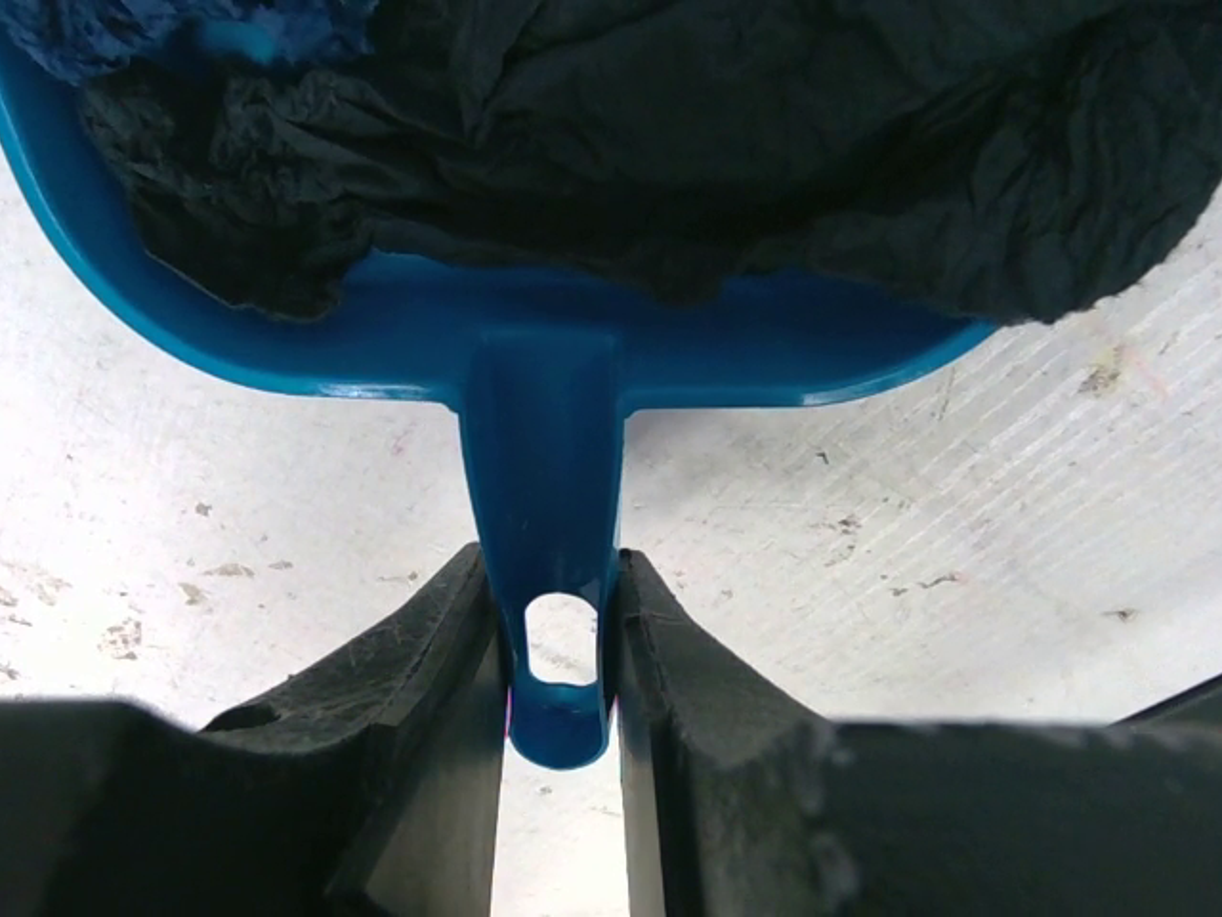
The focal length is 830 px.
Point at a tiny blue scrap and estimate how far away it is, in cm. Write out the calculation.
Position in the image: (83, 37)
Opposite edges: (16, 42), (367, 42)
Span in pixels = 367 - 16 = 351 px
True span: about 3.5 cm
Depth = focal length * true span / span in pixels = 830 * 3.5 / 351 = 8.3 cm
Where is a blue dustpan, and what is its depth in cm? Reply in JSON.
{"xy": [543, 352], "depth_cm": 10.0}
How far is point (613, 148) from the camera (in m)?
0.083
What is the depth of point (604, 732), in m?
0.137
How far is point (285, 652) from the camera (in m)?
0.224
